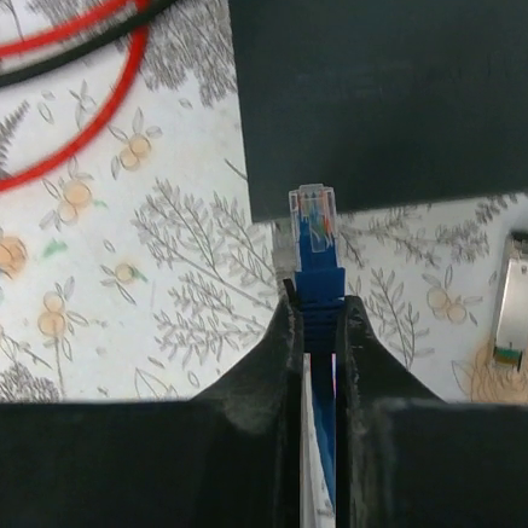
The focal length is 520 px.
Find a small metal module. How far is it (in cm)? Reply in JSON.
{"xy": [523, 247], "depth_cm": 21.5}
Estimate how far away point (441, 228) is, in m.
0.23
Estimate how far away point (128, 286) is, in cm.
23.8
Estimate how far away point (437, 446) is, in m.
0.03
